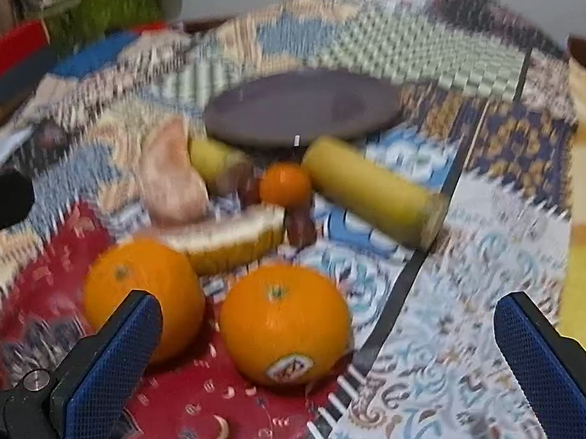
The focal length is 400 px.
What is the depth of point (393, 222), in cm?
23.7
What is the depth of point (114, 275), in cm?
17.2
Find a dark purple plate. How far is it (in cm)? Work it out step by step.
Location: (293, 107)
Edges: (205, 122), (398, 93)
Size in the image = sqrt((398 - 205)^2 + (122 - 93)^2) = 195 px
True size ≈ 18.7 cm
Distance from the camera = focal length * true size / size in the image = 400 * 18.7 / 195 = 38.4 cm
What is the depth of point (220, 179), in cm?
28.9
